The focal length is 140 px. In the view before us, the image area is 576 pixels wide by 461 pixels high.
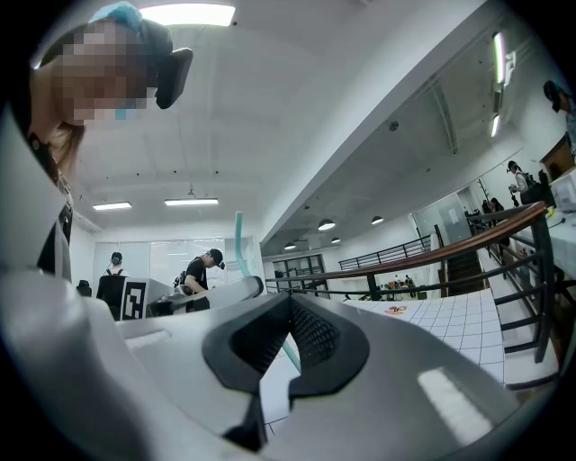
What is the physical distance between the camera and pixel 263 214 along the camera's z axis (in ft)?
12.819

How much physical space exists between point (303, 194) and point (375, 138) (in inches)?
100.49

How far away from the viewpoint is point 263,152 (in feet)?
9.463

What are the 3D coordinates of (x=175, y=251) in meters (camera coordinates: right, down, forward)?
(-3.199, 0.668, 3.131)

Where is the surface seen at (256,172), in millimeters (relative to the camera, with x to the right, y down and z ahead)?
(-904, -1482, 3421)

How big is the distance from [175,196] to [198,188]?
0.902 metres

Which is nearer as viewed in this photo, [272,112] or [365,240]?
[272,112]

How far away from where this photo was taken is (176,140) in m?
1.966

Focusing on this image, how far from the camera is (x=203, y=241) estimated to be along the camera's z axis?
3519 millimetres

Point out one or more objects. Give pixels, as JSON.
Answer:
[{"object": "straw", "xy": [238, 242]}]

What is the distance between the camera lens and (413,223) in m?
4.722

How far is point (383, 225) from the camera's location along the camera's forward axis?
5648 mm

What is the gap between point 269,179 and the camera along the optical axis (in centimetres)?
327.3

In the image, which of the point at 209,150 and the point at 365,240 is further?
the point at 365,240

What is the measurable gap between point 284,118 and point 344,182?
277.5 cm

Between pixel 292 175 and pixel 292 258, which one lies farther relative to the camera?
pixel 292 258

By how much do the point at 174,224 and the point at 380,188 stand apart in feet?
24.119

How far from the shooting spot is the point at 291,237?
627.6cm
